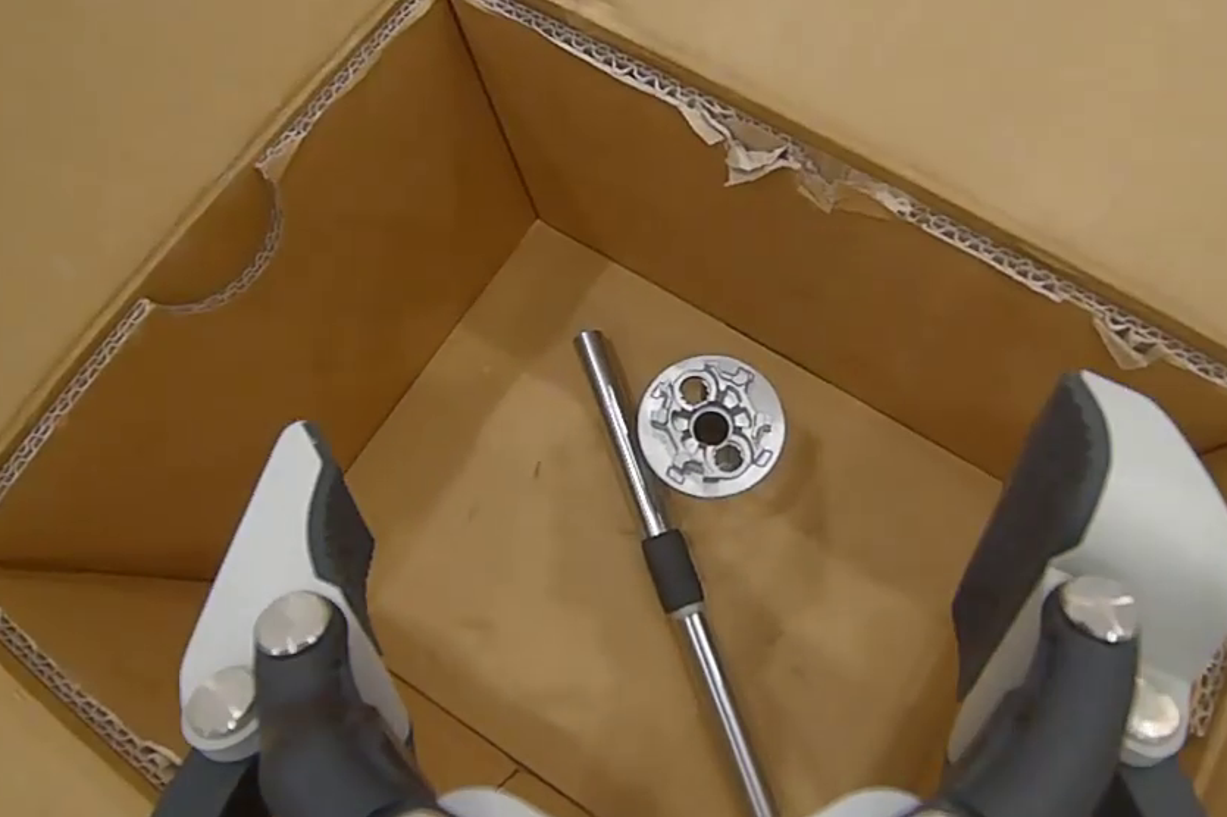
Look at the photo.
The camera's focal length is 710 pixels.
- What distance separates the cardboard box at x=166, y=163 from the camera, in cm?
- 20.1 cm
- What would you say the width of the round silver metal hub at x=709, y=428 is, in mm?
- 59 mm
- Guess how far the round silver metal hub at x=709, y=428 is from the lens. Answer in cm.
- 28.5 cm
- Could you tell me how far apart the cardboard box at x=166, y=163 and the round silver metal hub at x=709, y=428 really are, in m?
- 0.198 m
